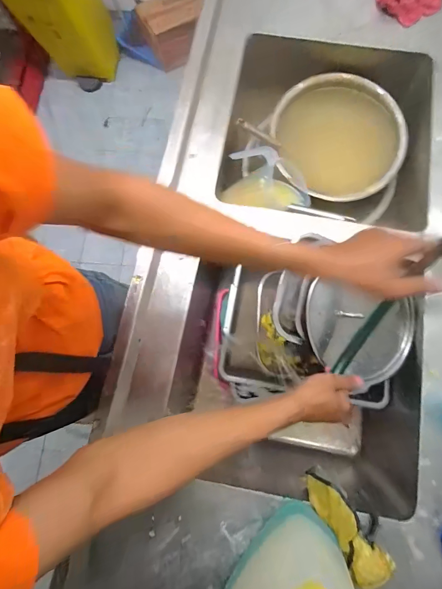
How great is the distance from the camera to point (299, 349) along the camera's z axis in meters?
0.700

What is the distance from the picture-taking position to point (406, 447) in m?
0.757

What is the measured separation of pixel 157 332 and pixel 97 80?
5.669 ft

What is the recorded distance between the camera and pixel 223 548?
58.4cm

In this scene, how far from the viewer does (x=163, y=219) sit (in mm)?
330

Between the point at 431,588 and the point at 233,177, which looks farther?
the point at 233,177

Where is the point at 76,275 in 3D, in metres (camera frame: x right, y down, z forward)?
(-0.226, -0.034, 0.528)

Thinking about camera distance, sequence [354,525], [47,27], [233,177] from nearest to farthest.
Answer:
[354,525]
[233,177]
[47,27]

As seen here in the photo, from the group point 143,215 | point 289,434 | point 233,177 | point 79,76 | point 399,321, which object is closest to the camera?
point 143,215

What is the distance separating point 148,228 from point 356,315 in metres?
0.415

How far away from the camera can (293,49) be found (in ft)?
2.293

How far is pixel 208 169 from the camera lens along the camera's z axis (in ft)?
2.337

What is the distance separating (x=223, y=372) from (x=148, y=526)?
0.933 feet

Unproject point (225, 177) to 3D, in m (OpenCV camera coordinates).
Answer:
(0.013, -0.297, 0.773)

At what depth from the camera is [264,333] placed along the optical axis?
0.741m

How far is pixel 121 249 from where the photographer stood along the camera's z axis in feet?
4.738

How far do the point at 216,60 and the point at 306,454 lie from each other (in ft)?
3.236

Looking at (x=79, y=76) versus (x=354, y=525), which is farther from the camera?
(x=79, y=76)

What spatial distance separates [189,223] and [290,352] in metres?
0.457

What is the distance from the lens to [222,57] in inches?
25.14

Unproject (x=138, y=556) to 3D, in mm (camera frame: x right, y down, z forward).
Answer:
(-131, 423, 601)

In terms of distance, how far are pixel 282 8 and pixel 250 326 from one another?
897 millimetres

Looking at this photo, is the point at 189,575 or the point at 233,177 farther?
the point at 233,177
